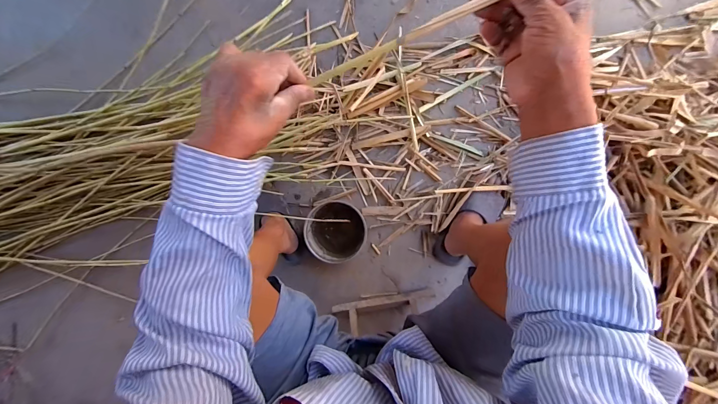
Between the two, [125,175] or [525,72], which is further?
[125,175]

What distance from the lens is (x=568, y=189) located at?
0.918 feet

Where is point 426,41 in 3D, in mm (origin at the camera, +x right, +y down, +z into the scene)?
(176, -418, 792)

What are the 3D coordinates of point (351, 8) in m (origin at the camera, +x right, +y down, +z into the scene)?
(-0.019, -0.510, 0.803)

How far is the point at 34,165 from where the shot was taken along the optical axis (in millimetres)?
852

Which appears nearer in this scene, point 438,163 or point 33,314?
point 438,163

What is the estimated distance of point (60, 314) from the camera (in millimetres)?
986

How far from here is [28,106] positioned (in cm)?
103.3

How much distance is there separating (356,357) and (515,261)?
0.306 metres

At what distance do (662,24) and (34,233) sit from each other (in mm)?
1837

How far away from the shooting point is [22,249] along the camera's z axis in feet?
3.037

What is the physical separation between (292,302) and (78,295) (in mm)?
919

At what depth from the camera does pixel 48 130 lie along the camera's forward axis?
2.995 ft

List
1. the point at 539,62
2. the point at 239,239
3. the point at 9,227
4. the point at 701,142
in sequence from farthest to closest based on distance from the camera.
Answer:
the point at 9,227 → the point at 701,142 → the point at 239,239 → the point at 539,62

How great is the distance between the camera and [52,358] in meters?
1.042

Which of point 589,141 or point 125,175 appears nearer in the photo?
point 589,141

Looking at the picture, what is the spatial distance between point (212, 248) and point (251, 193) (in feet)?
0.219

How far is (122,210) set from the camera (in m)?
0.931

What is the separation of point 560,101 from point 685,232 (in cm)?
69.5

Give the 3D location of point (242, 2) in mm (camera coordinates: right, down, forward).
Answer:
(-320, -547, 835)

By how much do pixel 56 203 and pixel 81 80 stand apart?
1.575 ft

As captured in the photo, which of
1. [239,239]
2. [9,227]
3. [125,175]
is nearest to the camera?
[239,239]

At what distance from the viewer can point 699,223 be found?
0.654 metres
